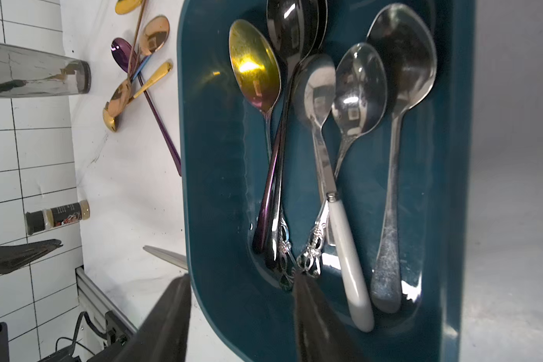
Q1. sideways offset the silver spoon at 400,37 vs gripper
Use centimetres. Roughly is fine. Answer in JSON. Use signs: + is left.
A1. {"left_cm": -8}

Q2. Find how much the silver spoon at 400,37 is above or below the end effector axis, per the wrist camera. Use centimetres. Roughly is fine. Answer in JSON. Use signs: + is up.
A2. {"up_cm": 7}

Q3. the depth at the silver spoon at 400,37? Use centimetres. Roughly is fine. Answer in JSON.
A3. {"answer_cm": 13}

